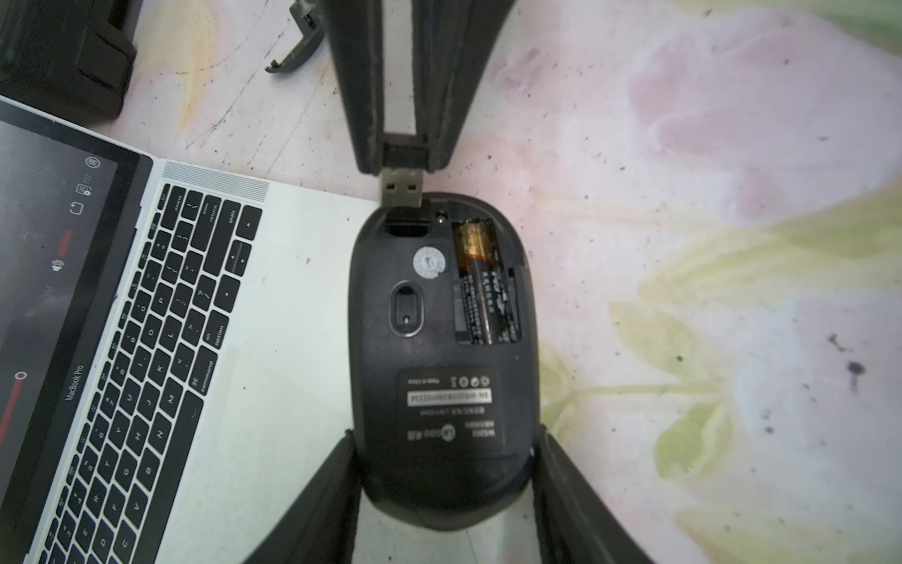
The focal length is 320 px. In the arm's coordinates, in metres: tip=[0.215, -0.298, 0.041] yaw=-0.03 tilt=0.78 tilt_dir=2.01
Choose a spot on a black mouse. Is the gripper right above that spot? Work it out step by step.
Black mouse: pixel (439, 391)
Going straight down, the gripper lands at: (445, 453)
Gap right in the picture ≈ 0.004 m
Gap up in the picture ≈ 0.018 m
Picture right, in the arm's axes = (cos(yaw), sin(yaw)) = (cos(-0.03), sin(-0.03)) = (1.000, -0.030)
Picture up, in the arm's axes = (-sin(yaw), cos(yaw)) = (0.030, 1.000)
Move = gap right · picture right + gap up · picture up = 0.004 · (1.000, -0.030) + 0.018 · (0.030, 1.000) = (0.005, 0.018) m
New position = tip + move = (0.215, -0.298) + (0.005, 0.018) = (0.220, -0.280) m
Length of the move = √(0.005² + 0.018²) = 0.019 m
Lined up (within 0.02 m)? 0.019 < 0.02, so yes
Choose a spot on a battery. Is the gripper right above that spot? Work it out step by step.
Battery: pixel (481, 283)
Going straight down, the gripper lands at: (445, 453)
Gap right in the picture ≈ 0.015 m
Gap up in the picture ≈ 0.046 m
Picture right, in the arm's axes = (cos(yaw), sin(yaw)) = (cos(-0.03), sin(-0.03)) = (1.000, -0.030)
Picture up, in the arm's axes = (-sin(yaw), cos(yaw)) = (0.030, 1.000)
Move = gap right · picture right + gap up · picture up = 0.015 · (1.000, -0.030) + 0.046 · (0.030, 1.000) = (0.016, 0.046) m
New position = tip + move = (0.215, -0.298) + (0.016, 0.046) = (0.231, -0.252) m
Length of the move = √(0.016² + 0.046²) = 0.049 m
Lined up (within 0.02 m)? 0.049 ≥ 0.02, so no
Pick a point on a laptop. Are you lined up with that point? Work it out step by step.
Laptop: pixel (293, 317)
Going straight down, the gripper lands at: (445, 453)
Gap right in the picture ≈ -0.086 m
Gap up in the picture ≈ 0.042 m
Picture right, in the arm's axes = (cos(yaw), sin(yaw)) = (cos(-0.03), sin(-0.03)) = (1.000, -0.030)
Picture up, in the arm's axes = (-sin(yaw), cos(yaw)) = (0.030, 1.000)
Move = gap right · picture right + gap up · picture up = -0.086 · (1.000, -0.030) + 0.042 · (0.030, 1.000) = (-0.085, 0.045) m
New position = tip + move = (0.215, -0.298) + (-0.085, 0.045) = (0.130, -0.253) m
Length of the move = √((-0.085)² + 0.045²) = 0.096 m
Lined up (within 0.02 m)? 0.096 ≥ 0.02, so no
